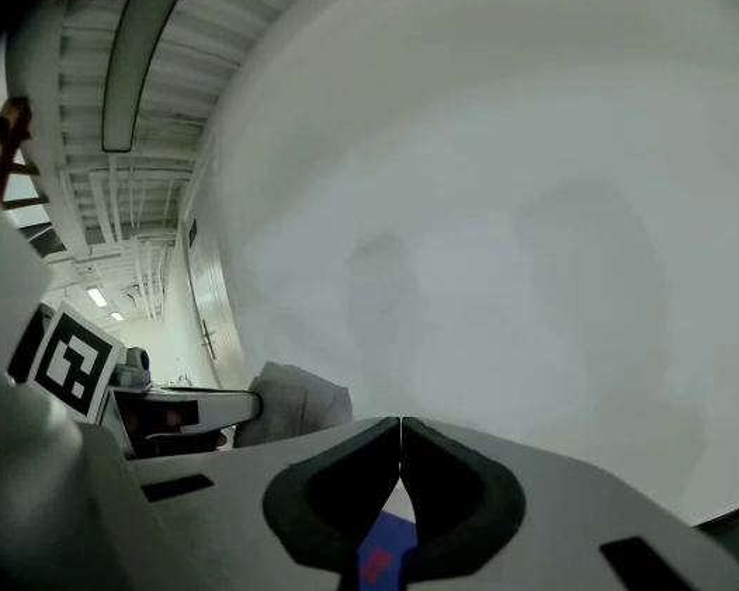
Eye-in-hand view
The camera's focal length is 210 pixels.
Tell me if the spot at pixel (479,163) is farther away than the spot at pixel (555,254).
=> yes
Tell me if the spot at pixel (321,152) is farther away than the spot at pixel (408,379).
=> yes
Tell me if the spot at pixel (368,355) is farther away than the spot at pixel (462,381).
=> yes
